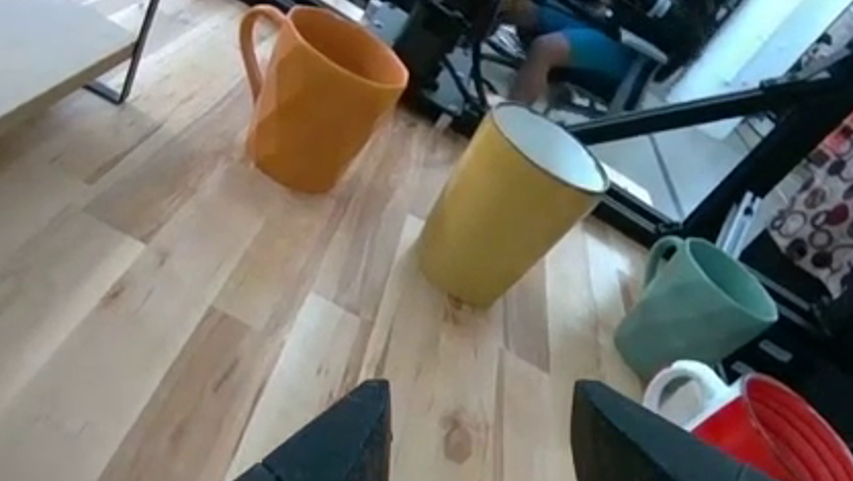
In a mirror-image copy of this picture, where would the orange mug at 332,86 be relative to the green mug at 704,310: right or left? right
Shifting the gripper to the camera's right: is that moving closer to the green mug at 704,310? yes
